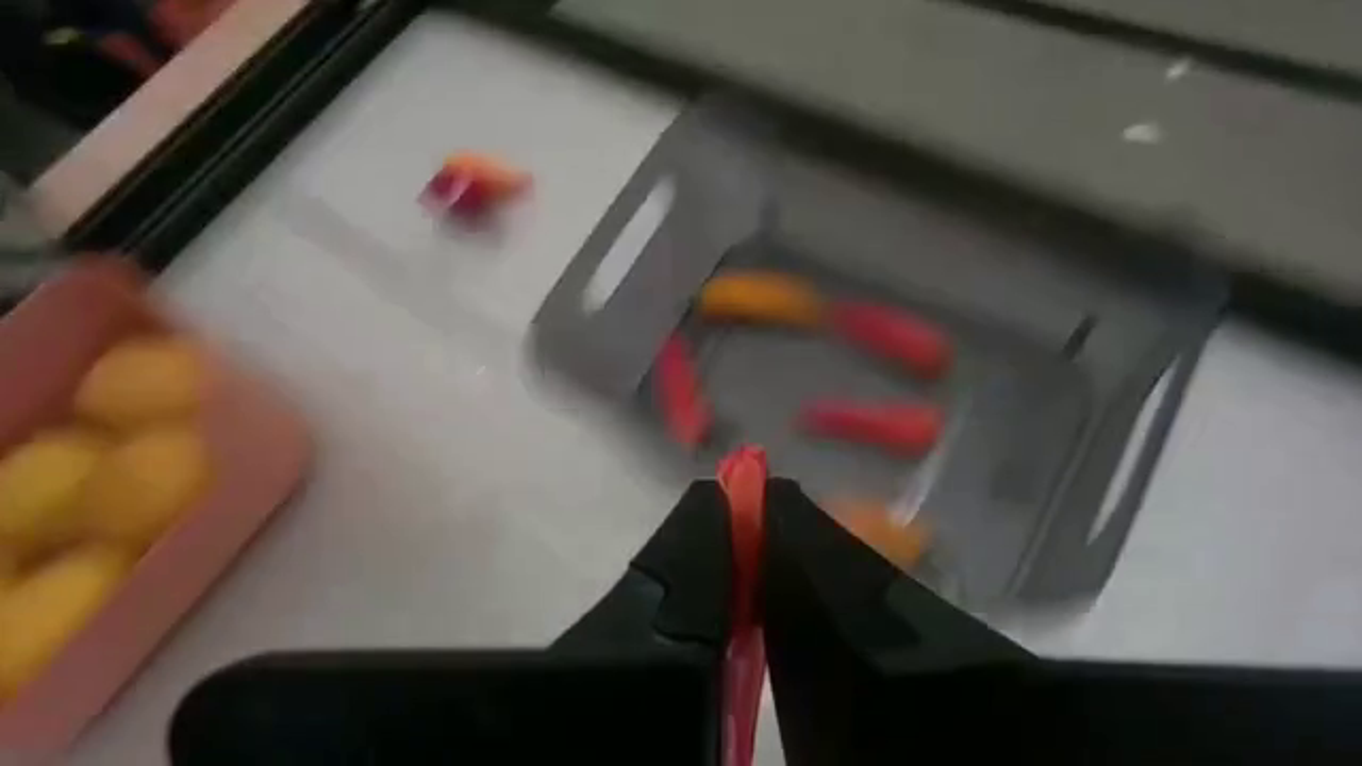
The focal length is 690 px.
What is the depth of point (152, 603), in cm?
29.4
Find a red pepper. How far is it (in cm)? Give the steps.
Location: (882, 328)
Opposite edges: (832, 307), (951, 361)
Size in pixels = √((951 − 832)² + (361 − 307)²) = 131 px
Actual size ≈ 5.5 cm
Distance from the camera = focal length × actual size / size in pixels = 690 × 5.5 / 131 = 29.0 cm
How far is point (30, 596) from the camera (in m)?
0.286
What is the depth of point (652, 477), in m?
0.300
